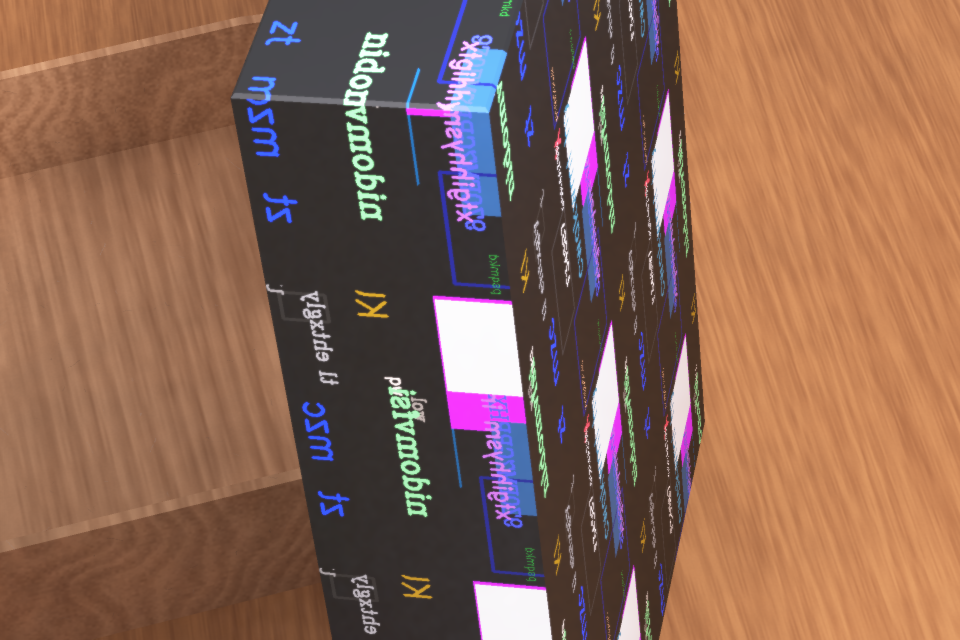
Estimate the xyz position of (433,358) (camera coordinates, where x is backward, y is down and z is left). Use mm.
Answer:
(-701, 8, 10)

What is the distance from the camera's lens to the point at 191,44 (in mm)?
1072

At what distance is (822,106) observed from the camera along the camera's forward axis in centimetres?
108.1

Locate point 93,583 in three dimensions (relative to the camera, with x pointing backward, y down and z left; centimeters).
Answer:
(-92.6, 7.4, 10.8)

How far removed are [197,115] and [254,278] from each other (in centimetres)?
7.7

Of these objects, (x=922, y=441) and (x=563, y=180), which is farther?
(x=922, y=441)

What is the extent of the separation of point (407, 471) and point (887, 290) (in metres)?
0.32

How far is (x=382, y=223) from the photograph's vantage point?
677 mm

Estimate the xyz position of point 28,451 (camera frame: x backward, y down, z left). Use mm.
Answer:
(-994, 39, 135)

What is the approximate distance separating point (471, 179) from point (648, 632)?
0.874 ft

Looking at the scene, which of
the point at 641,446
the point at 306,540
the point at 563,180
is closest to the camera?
the point at 563,180

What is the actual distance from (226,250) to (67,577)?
16.4 centimetres

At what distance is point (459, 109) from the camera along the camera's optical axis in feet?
2.14

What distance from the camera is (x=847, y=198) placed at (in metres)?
1.05

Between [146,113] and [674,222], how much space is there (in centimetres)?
25.3

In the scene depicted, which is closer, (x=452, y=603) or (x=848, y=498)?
(x=452, y=603)

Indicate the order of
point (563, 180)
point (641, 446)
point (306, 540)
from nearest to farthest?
1. point (563, 180)
2. point (641, 446)
3. point (306, 540)

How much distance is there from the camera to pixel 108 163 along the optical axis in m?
1.09

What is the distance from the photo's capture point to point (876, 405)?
97.9cm

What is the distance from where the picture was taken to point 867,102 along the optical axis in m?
1.08

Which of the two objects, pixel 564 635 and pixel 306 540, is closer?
pixel 564 635

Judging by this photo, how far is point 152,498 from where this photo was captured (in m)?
0.97

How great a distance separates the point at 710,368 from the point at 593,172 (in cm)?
23.8
